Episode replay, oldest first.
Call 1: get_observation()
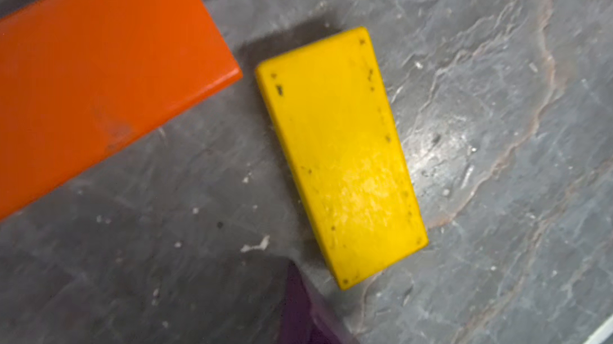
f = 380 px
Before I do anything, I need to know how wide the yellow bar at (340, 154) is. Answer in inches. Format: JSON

{"result_in": 1.2}

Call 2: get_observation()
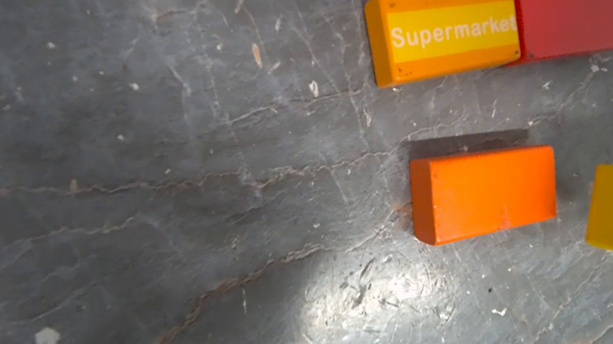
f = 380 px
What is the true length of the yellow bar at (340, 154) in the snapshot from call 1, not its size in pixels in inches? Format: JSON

{"result_in": 2.3}

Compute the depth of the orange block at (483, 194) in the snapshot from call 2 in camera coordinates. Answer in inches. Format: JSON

{"result_in": 5.7}

